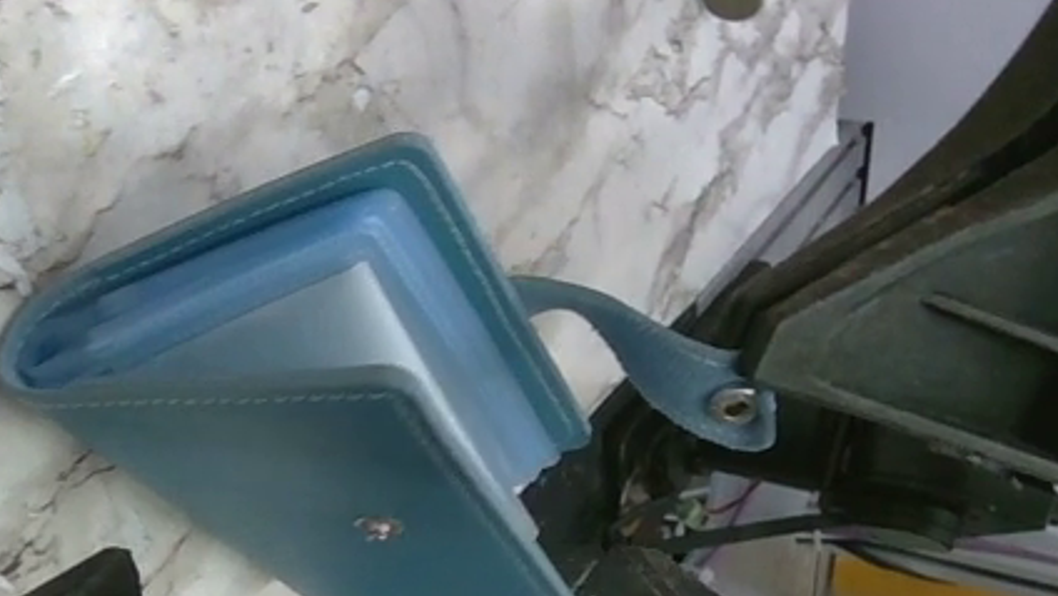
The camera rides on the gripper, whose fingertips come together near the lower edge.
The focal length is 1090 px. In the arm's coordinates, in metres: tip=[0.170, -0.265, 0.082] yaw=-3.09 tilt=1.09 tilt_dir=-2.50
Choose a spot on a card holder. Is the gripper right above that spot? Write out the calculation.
Card holder: at (298, 427)
Where the gripper would land: (10, 460)
Gap right in the image ≈ 0.012 m
Gap up in the image ≈ 0.013 m
Image right, in the arm's axes = (cos(yaw), sin(yaw)) = (cos(-3.09), sin(-3.09)) = (-0.999, -0.052)
Image up, in the arm's axes = (-sin(yaw), cos(yaw)) = (0.052, -0.999)
Move = gap right × image right + gap up × image up = 0.012 × (-0.999, -0.052) + 0.013 × (0.052, -0.999) = (-0.011, -0.014) m
Target = tip + move = (0.170, -0.265) + (-0.011, -0.014) = (0.159, -0.279) m
Length of the move = √((-0.011)² + (-0.014)²) = 0.018 m
Lined up (within 0.02 m)? 0.018 < 0.02, so yes
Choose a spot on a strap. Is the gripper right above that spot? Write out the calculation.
Strap: at (687, 377)
Where the gripper would land: (10, 460)
Gap right in the image ≈ 0.073 m
Gap up in the image ≈ 0.011 m
Image right, in the arm's axes = (cos(yaw), sin(yaw)) = (cos(-3.09), sin(-3.09)) = (-0.999, -0.052)
Image up, in the arm's axes = (-sin(yaw), cos(yaw)) = (0.052, -0.999)
Move = gap right × image right + gap up × image up = 0.073 × (-0.999, -0.052) + 0.011 × (0.052, -0.999) = (-0.072, -0.015) m
Target = tip + move = (0.170, -0.265) + (-0.072, -0.015) = (0.098, -0.280) m
Length of the move = √((-0.072)² + (-0.015)²) = 0.074 m
Lined up (within 0.02 m)? 0.074 ≥ 0.02, so no
